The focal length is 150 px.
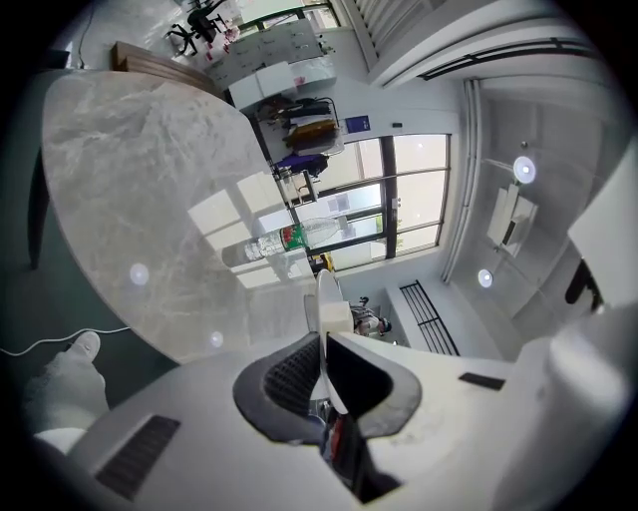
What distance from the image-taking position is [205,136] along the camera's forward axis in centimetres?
23.6

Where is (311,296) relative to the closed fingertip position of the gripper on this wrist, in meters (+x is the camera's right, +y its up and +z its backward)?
(-0.060, -0.176, -0.723)

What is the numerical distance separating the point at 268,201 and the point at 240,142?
9.30 inches

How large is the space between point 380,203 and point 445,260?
12.063ft

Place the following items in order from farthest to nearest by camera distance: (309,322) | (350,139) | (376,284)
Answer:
(376,284), (350,139), (309,322)

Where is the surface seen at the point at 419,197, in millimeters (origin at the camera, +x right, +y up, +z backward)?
(2869, 1731, -3777)

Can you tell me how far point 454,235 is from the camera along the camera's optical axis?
404.8cm

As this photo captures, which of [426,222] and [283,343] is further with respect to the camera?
[426,222]

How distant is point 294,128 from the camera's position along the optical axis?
6.757 ft

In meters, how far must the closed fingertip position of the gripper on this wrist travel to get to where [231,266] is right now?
0.26

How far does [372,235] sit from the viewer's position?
14.506 ft

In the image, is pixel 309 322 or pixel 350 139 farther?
pixel 350 139

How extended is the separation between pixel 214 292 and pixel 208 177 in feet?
0.77

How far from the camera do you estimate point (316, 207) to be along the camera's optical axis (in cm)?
382.1

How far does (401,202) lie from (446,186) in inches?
64.50

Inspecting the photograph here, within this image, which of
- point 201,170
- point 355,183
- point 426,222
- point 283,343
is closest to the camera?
point 201,170

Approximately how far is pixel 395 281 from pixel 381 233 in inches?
82.50

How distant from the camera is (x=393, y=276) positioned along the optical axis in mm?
5100

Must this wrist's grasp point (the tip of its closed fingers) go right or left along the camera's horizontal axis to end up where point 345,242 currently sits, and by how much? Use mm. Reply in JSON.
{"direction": "right", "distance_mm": 735}

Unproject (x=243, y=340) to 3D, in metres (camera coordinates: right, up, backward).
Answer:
(-0.150, -0.165, -0.252)

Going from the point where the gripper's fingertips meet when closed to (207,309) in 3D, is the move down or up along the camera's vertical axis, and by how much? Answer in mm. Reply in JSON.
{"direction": "down", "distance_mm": 31}

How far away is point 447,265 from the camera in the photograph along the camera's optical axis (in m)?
4.70

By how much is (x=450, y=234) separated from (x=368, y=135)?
4125mm

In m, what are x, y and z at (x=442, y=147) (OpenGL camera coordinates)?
(3.305, 2.980, -2.893)

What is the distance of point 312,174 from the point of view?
111.04 inches

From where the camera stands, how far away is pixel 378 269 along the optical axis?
4.87m

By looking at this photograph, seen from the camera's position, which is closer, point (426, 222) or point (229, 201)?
point (229, 201)
